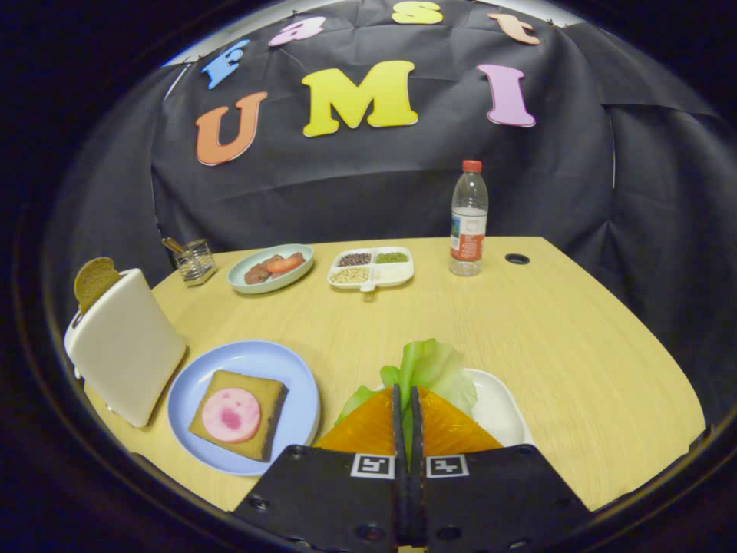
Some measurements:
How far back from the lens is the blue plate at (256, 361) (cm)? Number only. 27.1
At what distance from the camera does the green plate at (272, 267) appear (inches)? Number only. 20.4
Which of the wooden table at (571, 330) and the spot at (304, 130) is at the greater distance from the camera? spot at (304, 130)
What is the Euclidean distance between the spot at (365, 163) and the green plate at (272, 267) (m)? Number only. 0.437
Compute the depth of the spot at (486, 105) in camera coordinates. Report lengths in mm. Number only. 502
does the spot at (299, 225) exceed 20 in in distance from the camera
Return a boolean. True
